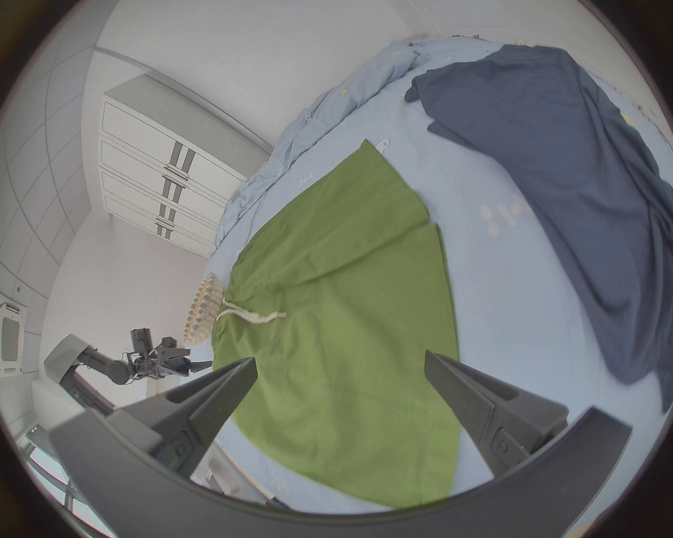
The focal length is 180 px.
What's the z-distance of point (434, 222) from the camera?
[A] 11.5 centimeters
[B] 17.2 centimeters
B
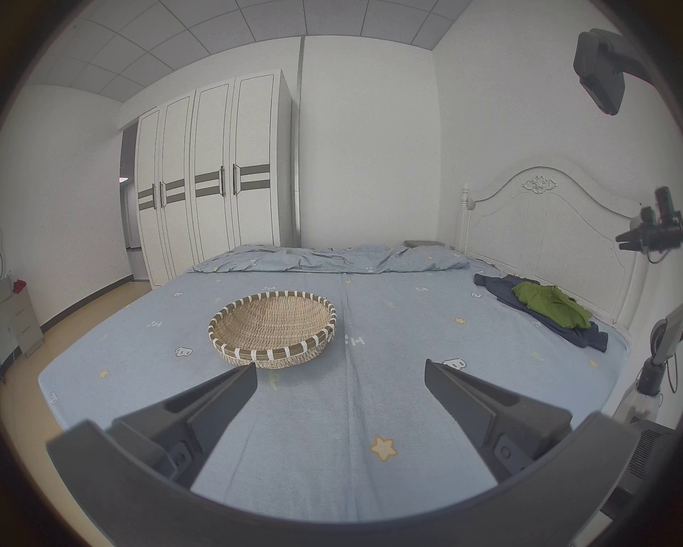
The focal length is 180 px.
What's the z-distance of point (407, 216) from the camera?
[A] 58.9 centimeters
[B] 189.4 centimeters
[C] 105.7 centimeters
B
